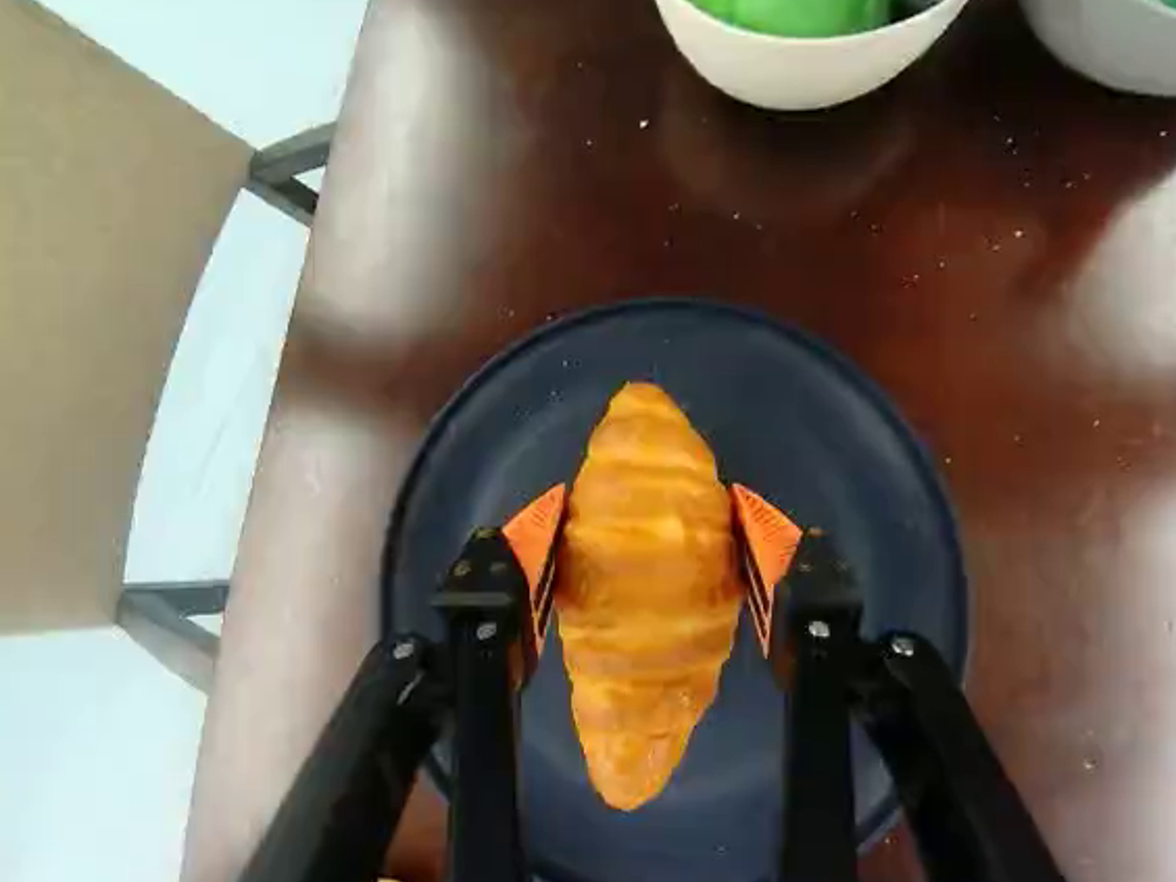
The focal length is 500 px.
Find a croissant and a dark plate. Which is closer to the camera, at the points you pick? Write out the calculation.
Croissant: at (643, 628), depth: about 15.8 cm
Dark plate: at (799, 395), depth: about 23.4 cm
Depths: 15.8 < 23.4
Answer: croissant
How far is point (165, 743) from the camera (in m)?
0.999
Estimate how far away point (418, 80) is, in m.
0.310
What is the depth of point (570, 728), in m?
0.221
